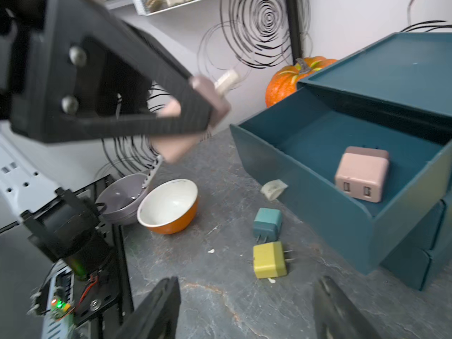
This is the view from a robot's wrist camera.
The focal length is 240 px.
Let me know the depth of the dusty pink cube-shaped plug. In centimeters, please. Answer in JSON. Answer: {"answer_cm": 22.4}
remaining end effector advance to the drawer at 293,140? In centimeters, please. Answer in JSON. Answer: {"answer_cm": 24.3}
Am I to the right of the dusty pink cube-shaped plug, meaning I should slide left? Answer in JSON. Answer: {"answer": false}
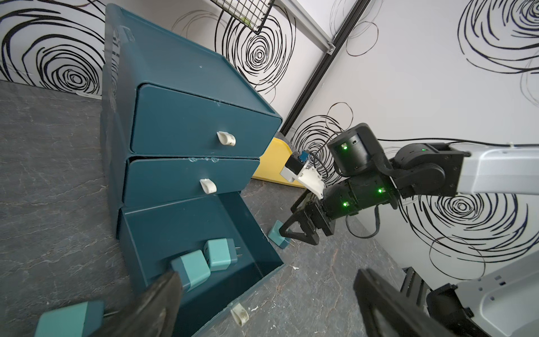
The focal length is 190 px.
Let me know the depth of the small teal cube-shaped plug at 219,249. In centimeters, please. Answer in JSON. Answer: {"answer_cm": 30.2}
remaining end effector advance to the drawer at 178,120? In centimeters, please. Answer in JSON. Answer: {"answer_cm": 12.9}
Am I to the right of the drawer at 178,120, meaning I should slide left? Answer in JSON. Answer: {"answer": true}
